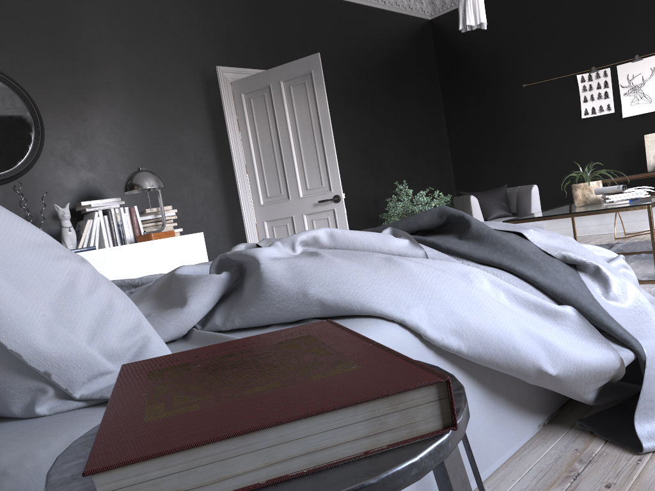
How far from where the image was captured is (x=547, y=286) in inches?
69.5

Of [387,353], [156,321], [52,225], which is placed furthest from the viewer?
[52,225]

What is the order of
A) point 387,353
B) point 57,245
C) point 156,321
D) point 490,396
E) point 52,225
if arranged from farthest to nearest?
point 52,225, point 490,396, point 156,321, point 57,245, point 387,353

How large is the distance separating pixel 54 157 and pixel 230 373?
4634 millimetres

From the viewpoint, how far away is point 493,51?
8073 mm

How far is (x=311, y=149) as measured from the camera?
18.3ft

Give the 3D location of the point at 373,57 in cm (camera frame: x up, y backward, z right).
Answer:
(268, -762, 61)

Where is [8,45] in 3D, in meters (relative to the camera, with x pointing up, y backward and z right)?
(1.65, -4.41, -2.48)

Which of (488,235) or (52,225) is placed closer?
(488,235)

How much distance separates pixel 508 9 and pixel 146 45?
512cm

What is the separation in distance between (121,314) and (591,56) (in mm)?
7628

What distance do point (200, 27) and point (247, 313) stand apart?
4.97m

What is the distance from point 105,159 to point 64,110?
497mm

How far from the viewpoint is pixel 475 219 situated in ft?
6.48

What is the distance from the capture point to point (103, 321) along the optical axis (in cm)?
108

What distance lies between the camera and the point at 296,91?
5.57m

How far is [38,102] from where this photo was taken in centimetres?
453

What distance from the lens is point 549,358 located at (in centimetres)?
161

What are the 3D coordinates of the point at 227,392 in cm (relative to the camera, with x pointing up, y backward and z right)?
(-12, -51, -9)

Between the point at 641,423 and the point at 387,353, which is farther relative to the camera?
the point at 641,423

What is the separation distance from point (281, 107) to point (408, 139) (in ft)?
9.53

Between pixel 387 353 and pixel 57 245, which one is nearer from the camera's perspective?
pixel 387 353

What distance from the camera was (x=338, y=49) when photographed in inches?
281
